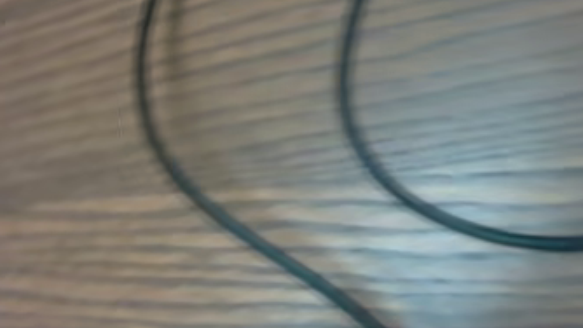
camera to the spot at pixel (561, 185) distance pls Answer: 18.7cm
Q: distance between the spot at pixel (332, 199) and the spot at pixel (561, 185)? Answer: 8.1cm
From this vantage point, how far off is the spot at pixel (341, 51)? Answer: 22.4cm
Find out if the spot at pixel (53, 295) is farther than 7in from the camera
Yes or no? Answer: yes
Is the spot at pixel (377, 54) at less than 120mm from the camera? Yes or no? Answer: no
